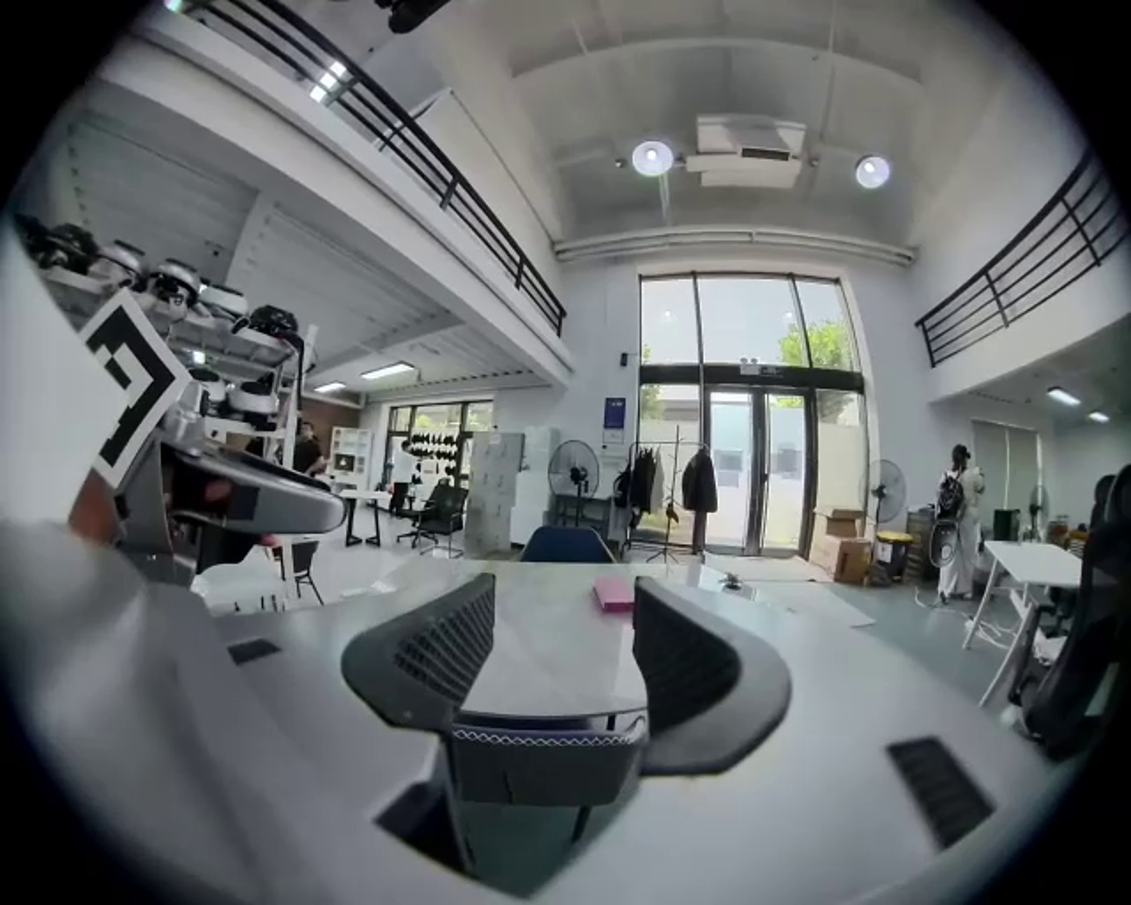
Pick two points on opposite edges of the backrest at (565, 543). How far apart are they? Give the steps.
Real size: about 35.1 cm
Edges: (528, 542), (605, 546)
Size in pixels = sqrt((605 - 528)^2 + (546 - 542)^2) = 77 px
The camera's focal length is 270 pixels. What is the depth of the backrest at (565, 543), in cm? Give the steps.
Distance = focal length * real size / size in pixels = 270 * 35.1 / 77 = 123.1 cm
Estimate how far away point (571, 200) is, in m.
3.70
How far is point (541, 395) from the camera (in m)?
4.26
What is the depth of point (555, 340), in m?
3.38
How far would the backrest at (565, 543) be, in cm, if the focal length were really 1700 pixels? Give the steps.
Distance = focal length * real size / size in pixels = 1700 * 35.1 / 77 = 774.9 cm
